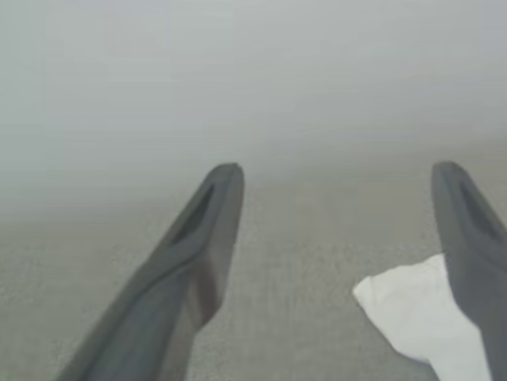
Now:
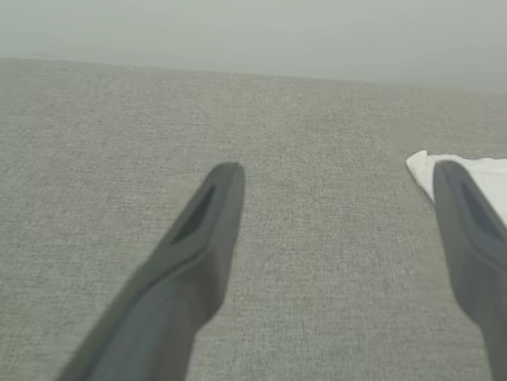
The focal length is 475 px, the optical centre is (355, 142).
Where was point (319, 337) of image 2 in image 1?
out of view
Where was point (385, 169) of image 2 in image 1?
[359, 306]
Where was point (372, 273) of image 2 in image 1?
out of view
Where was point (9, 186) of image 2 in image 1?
out of view
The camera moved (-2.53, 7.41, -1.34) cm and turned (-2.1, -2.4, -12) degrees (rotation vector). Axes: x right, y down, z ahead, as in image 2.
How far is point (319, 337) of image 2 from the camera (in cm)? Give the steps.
Same point in image 1: out of view, so can't triangulate
Depth ≈ 20.7 cm
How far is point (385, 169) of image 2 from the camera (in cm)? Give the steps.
Same point in image 1: (359, 306)
Lens distortion: small
With the camera's turn undone = (359, 306) rotated by (2.1, 2.4, 12) degrees = (347, 286)
Parallax in y = 286 − 169 = 117 px
Pixels from centre = 286 − 142 = 144 px
Depth = (focal length × move down − pixels from centre × move ahead) / parallax = (475 × 7.41 − 144 × (-1.34)) / 117 = (3519.75 − (-192.96)) / 117 = 3712.71 / 117 = 31.7 cm
